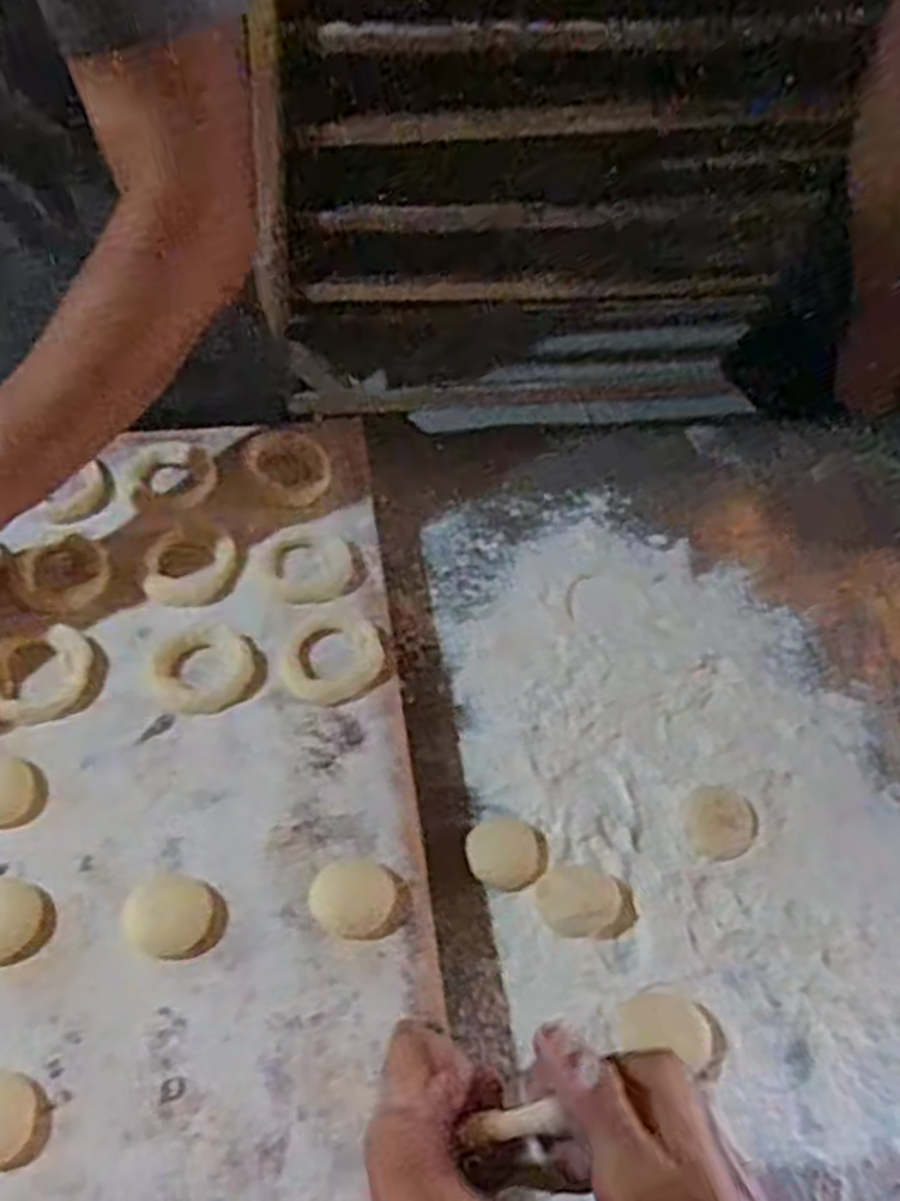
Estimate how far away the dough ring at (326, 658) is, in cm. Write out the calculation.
Endpoints: (279, 658), (387, 658)
True span ≈ 6.7 cm
Apparent span = 387 - 279 = 108 px
Focal length ≈ 950 px
Distance = focal length · true span / apparent span = 950 · 6.7 / 108 = 58.9 cm
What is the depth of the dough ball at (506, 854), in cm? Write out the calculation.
Endpoints: (465, 854), (547, 854)
True span ≈ 4.9 cm
Apparent span = 547 - 465 = 82 px
Distance = focal length · true span / apparent span = 950 · 4.9 / 82 = 56.8 cm
